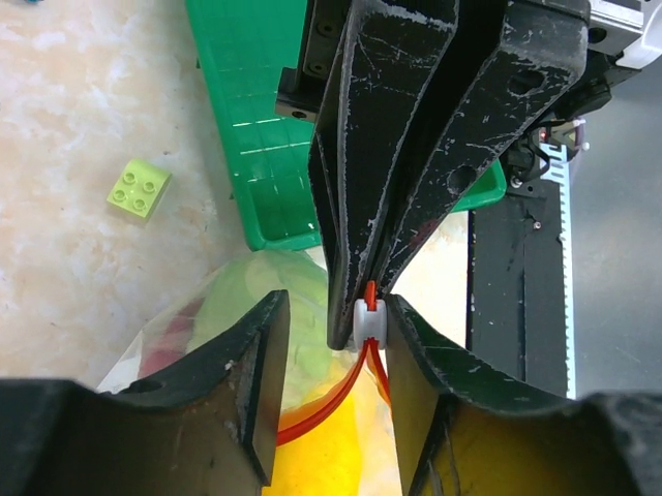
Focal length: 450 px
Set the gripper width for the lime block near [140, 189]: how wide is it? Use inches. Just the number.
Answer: 1.3
